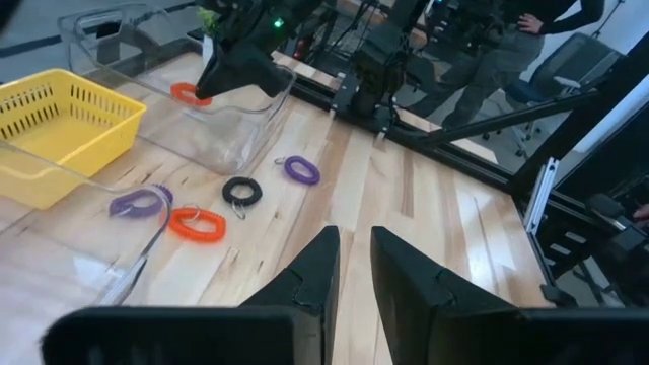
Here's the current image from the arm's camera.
By my estimate, point (16,45) is 1943 mm from the camera.
Comparing how far point (366,268) and point (586,42) are from the camera, the farther is point (586,42).
Relative to the camera, point (606,129) is deeper than point (201,300) by 2420 mm.
The range from the camera to point (54,174) is 293 mm.
Measured from the camera, point (595,247) is 714 mm away.
A straight line from point (606,129) to point (595,247) would be 2745 mm long.
